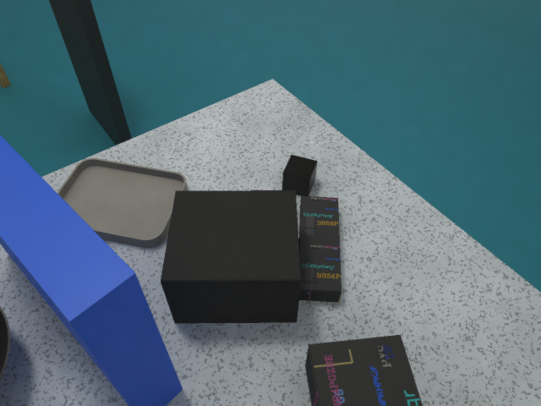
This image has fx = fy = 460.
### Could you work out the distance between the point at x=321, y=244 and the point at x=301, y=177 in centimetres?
7.8 cm

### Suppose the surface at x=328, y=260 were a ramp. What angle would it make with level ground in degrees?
0 degrees

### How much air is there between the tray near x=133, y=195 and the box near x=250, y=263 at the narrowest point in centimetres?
1.9 cm

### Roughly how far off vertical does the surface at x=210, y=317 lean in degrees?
0 degrees

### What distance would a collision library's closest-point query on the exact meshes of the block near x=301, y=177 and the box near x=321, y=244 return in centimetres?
1.4 cm

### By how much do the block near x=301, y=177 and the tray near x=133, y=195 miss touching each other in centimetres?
10.1 cm

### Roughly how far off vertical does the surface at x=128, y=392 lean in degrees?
0 degrees

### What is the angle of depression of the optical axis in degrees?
49 degrees

